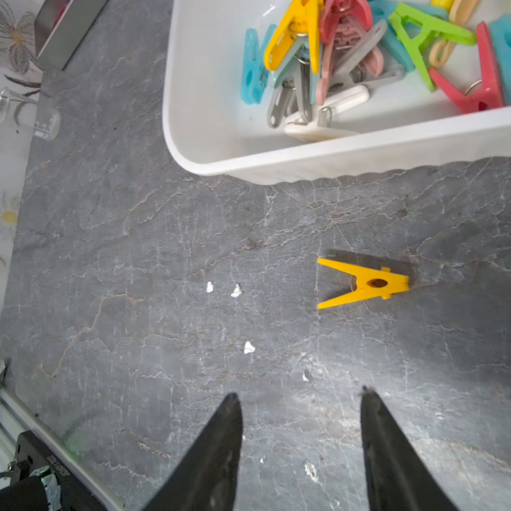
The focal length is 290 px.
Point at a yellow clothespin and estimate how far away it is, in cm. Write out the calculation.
Position in the image: (299, 24)
Edges: (273, 34), (319, 37)
Size in the image = √((319 - 273)² + (37 - 34)²) = 46 px
Real size ≈ 2.7 cm
Depth = focal length × real size / size in the image = 290 × 2.7 / 46 = 17.0 cm
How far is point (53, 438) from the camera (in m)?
0.35
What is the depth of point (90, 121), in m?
0.39
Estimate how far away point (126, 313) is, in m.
0.30
